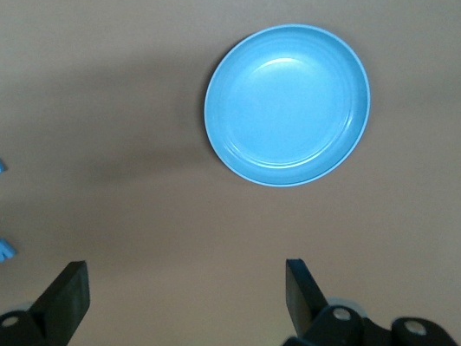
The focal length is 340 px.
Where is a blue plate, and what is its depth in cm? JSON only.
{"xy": [288, 104], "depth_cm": 41.8}
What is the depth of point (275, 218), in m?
0.474
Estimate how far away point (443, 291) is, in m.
0.521
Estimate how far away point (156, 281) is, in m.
0.503
